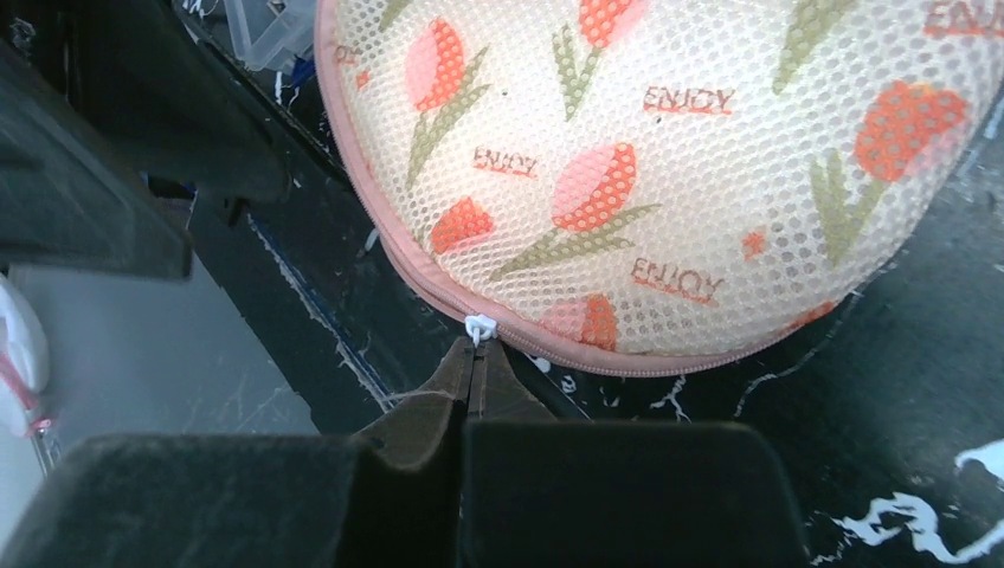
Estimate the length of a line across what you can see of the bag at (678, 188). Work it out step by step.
Real span: about 15.3 cm
Edge pixels: (355, 188), (939, 188)
Span in pixels = 939 - 355 = 584 px
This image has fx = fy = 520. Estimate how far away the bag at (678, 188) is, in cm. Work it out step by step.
Depth = focal length * real span / span in pixels = 520 * 15.3 / 584 = 13.6 cm
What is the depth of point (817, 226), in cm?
11.2
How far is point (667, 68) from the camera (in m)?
0.133
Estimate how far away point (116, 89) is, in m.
0.182
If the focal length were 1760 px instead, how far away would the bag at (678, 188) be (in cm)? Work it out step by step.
Depth = focal length * real span / span in pixels = 1760 * 15.3 / 584 = 46.1 cm
